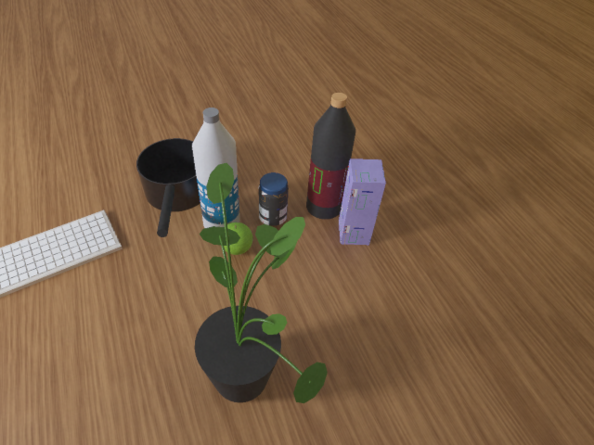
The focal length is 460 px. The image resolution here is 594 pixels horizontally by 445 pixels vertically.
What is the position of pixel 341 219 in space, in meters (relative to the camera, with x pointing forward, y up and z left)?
(1.083, 0.007, -0.100)

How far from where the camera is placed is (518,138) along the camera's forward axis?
1377 millimetres

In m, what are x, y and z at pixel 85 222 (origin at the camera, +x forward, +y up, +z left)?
(1.056, 0.001, 0.496)

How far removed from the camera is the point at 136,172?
3.944ft

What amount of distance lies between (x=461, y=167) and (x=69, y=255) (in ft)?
3.308

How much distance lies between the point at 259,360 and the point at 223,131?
0.437 m

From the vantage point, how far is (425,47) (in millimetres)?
1717

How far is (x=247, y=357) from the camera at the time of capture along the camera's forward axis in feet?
2.433

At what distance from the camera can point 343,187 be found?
1.073 m

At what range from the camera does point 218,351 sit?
0.744m

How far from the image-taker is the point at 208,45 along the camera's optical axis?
1.670 m

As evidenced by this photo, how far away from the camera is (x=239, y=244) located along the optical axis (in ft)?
3.264

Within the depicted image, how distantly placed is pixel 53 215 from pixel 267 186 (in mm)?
533

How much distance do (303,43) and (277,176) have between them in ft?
2.842

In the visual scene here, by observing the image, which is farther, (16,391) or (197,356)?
(16,391)

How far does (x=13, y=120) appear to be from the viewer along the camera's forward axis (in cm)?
132.9

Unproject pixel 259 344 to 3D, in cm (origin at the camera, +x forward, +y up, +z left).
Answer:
(75.8, -20.0, 6.2)

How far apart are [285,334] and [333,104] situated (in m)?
0.463

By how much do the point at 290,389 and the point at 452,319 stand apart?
361mm
